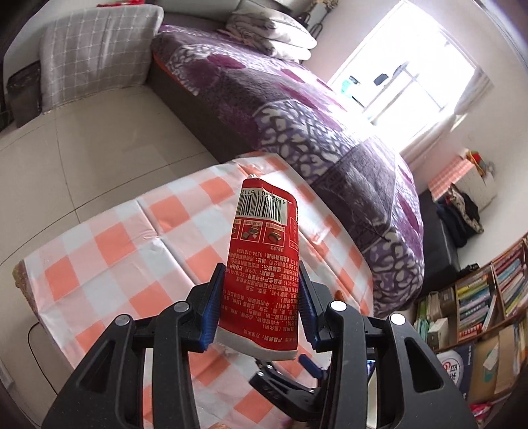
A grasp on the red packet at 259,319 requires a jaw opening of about 0.04 m.
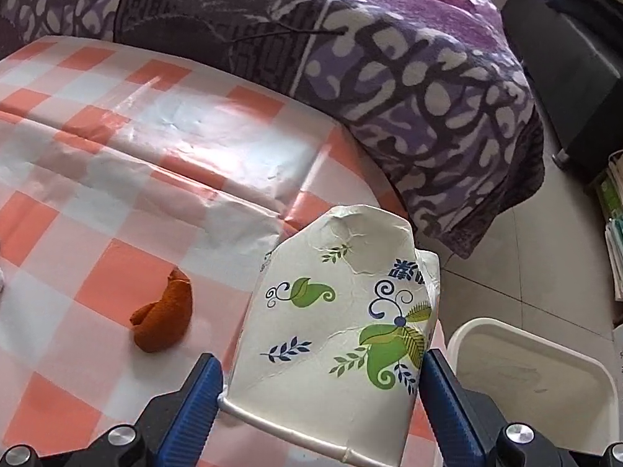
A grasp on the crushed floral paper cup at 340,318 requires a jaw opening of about 0.06 m.
